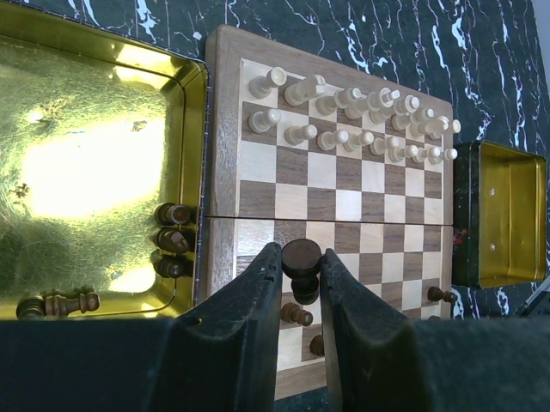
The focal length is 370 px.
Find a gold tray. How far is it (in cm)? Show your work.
Pixel: (78, 103)
Opposite edges: (78, 23), (78, 287)
Span in pixels = 287 - 23 = 264 px
Real span ≈ 15.7 cm
Distance from the camera = focal length · real span / span in pixels = 370 · 15.7 / 264 = 22.0 cm
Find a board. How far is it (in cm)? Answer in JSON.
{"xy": [341, 197], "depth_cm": 33.2}
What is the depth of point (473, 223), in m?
0.411
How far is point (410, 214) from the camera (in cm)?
38.5
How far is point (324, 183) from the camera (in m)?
0.321
